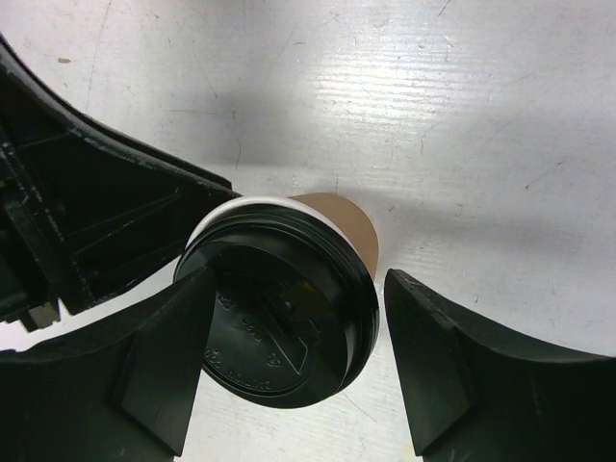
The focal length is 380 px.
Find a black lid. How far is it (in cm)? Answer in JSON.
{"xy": [294, 331], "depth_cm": 13.8}
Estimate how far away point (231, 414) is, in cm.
31.0
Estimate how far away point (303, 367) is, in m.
0.141
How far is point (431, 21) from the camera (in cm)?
19.1
